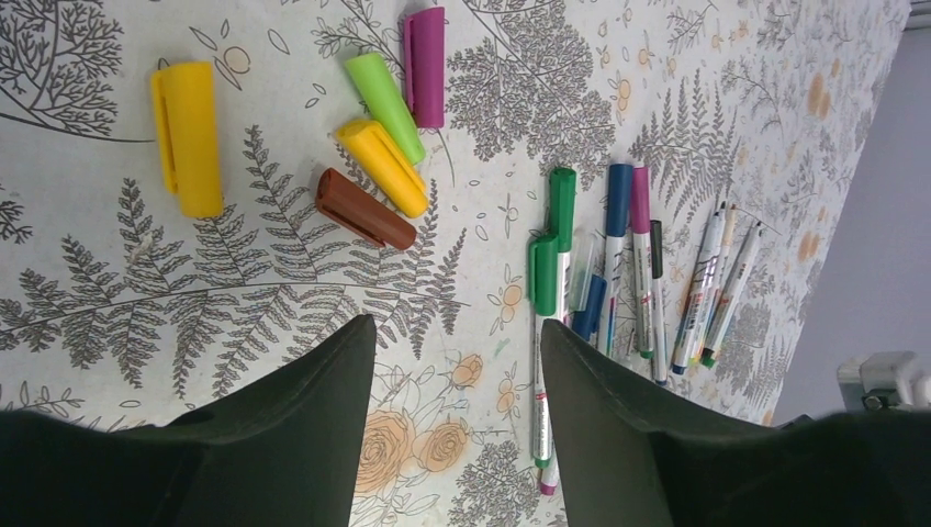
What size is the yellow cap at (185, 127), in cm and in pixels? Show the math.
Actual size ≈ 4.0 cm
Edges: (180, 64), (193, 216)
Apparent size = √((193 - 180)² + (216 - 64)²) = 153 px
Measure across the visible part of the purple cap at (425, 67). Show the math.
Actual size ≈ 1.4 cm
Edges: (405, 67), (444, 67)
Apparent size = 444 - 405 = 39 px
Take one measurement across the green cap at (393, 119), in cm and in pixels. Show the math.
Actual size ≈ 4.0 cm
Edges: (360, 55), (416, 162)
Apparent size = √((416 - 360)² + (162 - 55)²) = 121 px
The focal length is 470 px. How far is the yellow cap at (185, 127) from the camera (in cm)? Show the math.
Distance from the camera = focal length · actual size / apparent size = 470 · 4.0 / 153 = 12.3 cm
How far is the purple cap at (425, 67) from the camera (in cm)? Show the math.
Distance from the camera = focal length · actual size / apparent size = 470 · 1.4 / 39 = 16.9 cm
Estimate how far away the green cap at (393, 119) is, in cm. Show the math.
Distance from the camera = focal length · actual size / apparent size = 470 · 4.0 / 121 = 15.5 cm
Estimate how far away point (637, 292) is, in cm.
31.4
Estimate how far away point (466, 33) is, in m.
0.187
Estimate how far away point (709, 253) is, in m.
0.363
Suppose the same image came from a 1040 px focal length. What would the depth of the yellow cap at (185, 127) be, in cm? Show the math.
Distance from the camera = focal length · actual size / apparent size = 1040 · 4.0 / 153 = 27.2 cm
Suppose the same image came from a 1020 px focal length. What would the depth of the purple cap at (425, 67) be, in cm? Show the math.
Distance from the camera = focal length · actual size / apparent size = 1020 · 1.4 / 39 = 36.6 cm
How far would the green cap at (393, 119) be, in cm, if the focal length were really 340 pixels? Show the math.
Distance from the camera = focal length · actual size / apparent size = 340 · 4.0 / 121 = 11.2 cm
